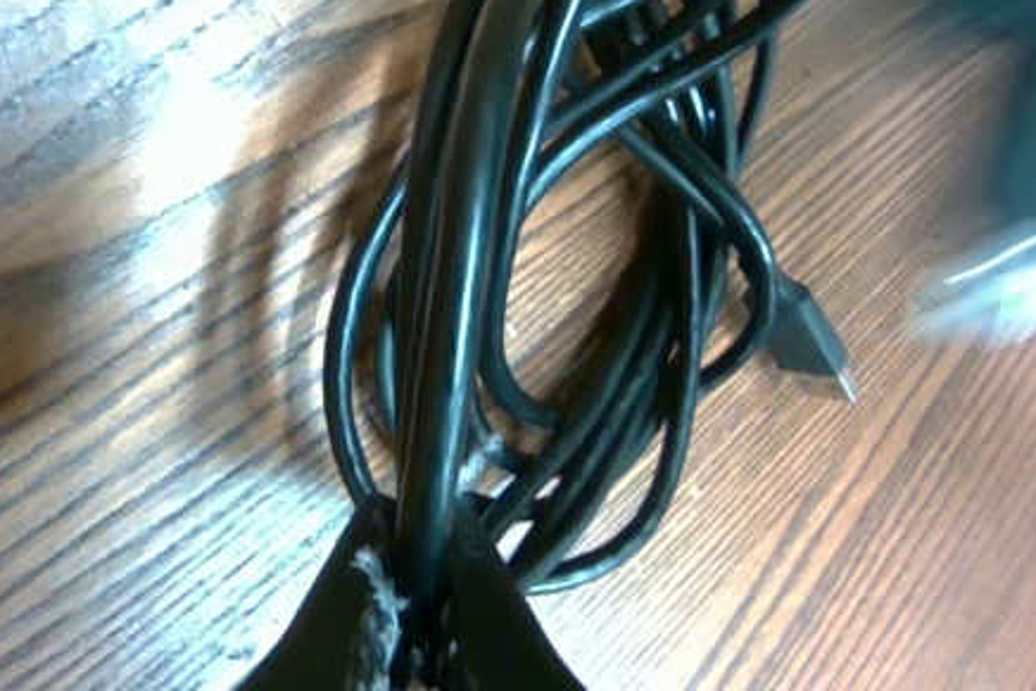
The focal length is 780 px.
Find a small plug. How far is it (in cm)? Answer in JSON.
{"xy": [806, 350], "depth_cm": 18.6}
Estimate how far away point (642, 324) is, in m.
0.160
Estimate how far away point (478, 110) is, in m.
0.088
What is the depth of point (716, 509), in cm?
18.7
